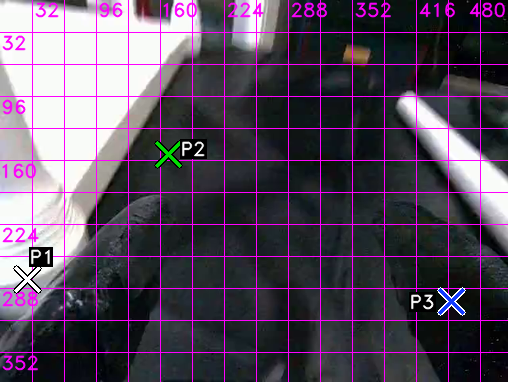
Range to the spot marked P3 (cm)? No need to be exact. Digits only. 7
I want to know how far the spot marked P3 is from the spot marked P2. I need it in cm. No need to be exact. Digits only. 25
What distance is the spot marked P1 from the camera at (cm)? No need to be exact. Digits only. 14
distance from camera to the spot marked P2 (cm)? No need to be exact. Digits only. 28
